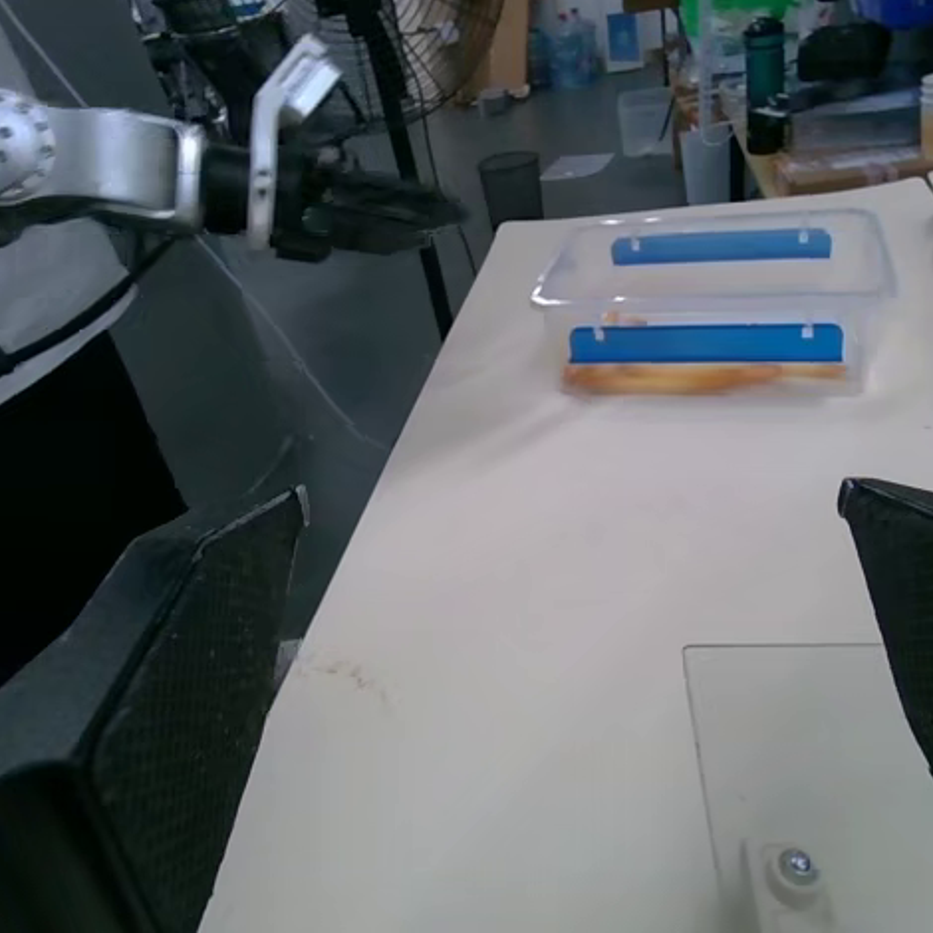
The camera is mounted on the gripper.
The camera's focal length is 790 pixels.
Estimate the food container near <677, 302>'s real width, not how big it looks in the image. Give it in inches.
about 7.0 in

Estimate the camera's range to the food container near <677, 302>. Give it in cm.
about 40.4 cm

